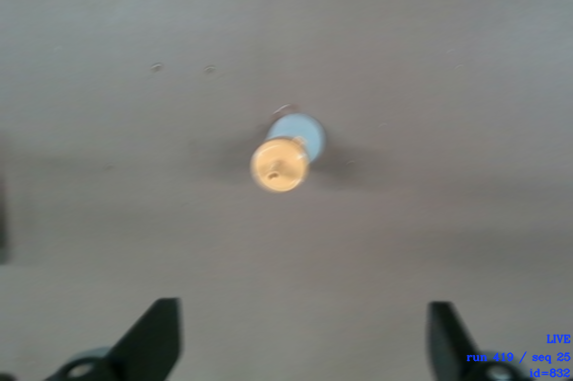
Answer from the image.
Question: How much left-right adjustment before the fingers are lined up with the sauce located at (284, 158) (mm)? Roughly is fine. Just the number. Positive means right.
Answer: -37

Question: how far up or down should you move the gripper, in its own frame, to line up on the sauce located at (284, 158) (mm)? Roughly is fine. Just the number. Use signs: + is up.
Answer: 29

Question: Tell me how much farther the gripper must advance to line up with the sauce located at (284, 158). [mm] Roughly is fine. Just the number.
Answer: 254

